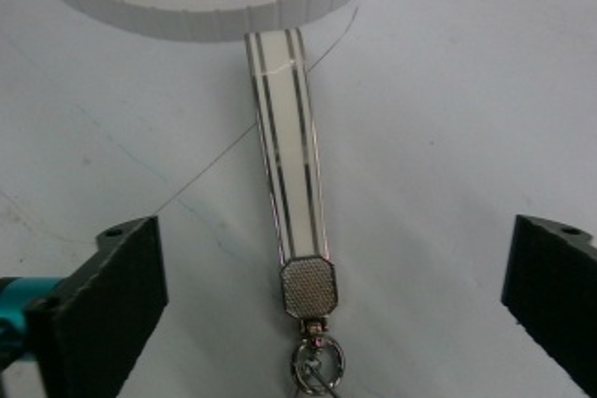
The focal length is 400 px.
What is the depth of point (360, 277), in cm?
12.7
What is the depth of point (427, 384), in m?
0.122
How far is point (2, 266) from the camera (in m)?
0.122
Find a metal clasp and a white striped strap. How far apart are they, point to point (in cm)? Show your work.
Metal clasp: at (307, 287), depth ≈ 11.7 cm
White striped strap: at (289, 184), depth ≈ 12.1 cm
Offset in the image plane ≈ 3.1 cm
Depth offset = 12.1 - 11.7 = 0.4 cm
Distance = √(offset in the image plane² + depth offset²) = √(3.1² + 0.4²) = 3.1 cm
